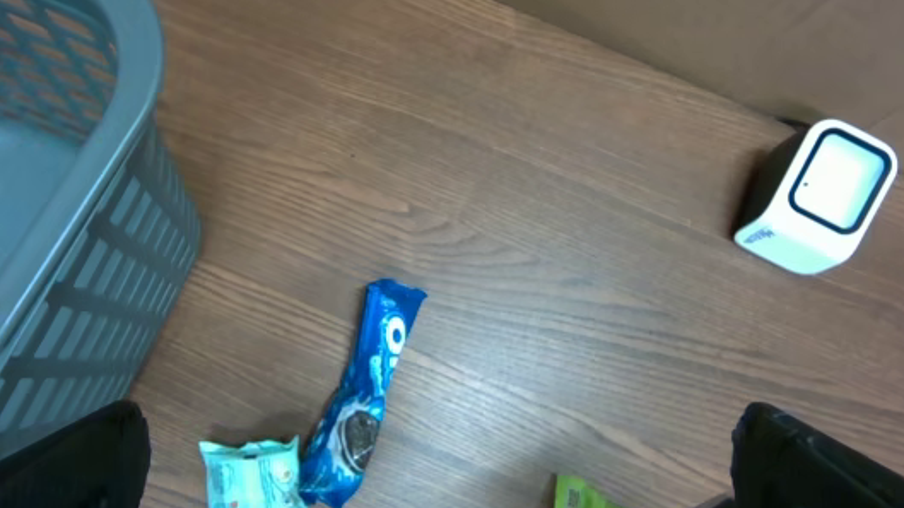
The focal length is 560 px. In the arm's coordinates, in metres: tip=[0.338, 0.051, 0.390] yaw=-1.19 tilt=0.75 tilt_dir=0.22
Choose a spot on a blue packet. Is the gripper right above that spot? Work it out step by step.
Blue packet: at (340, 447)
Where the gripper would land: (362, 407)
Offset right in the image ≈ -0.016 m
Offset up in the image ≈ -0.030 m
Image right, in the arm's axes = (cos(yaw), sin(yaw)) = (cos(-1.19), sin(-1.19)) = (0.372, -0.928)
Image up, in the arm's axes = (-sin(yaw), cos(yaw)) = (0.928, 0.372)
Move = offset right × image right + offset up × image up = -0.016 × (0.372, -0.928) + (-0.030) × (0.928, 0.372) = (-0.034, 0.004) m
Goal = tip + move = (0.338, 0.051) + (-0.034, 0.004) = (0.304, 0.055) m
Length of the move = √((-0.034)² + 0.004²) = 0.034 m
Lined up (within 0.02 m)? 0.034 ≥ 0.02, so no
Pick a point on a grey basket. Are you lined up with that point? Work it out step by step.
Grey basket: at (41, 219)
Where the gripper would land: (362, 407)
Offset right in the image ≈ -0.139 m
Offset up in the image ≈ 0.073 m
Image right, in the arm's axes = (cos(yaw), sin(yaw)) = (cos(-1.19), sin(-1.19)) = (0.372, -0.928)
Image up, in the arm's axes = (-sin(yaw), cos(yaw)) = (0.928, 0.372)
Move = offset right × image right + offset up × image up = -0.139 × (0.372, -0.928) + 0.073 × (0.928, 0.372) = (0.016, 0.156) m
Goal = tip + move = (0.338, 0.051) + (0.016, 0.156) = (0.354, 0.207) m
Length of the move = √(0.016² + 0.156²) = 0.157 m
Lined up (within 0.02 m)? 0.157 ≥ 0.02, so no
